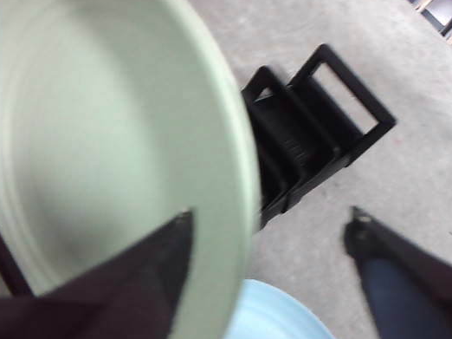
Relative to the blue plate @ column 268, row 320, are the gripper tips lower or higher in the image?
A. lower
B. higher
B. higher
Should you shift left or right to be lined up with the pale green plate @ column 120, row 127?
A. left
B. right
A. left
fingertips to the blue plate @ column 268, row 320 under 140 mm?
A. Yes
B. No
B. No
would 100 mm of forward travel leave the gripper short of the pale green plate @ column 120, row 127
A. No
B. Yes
A. No
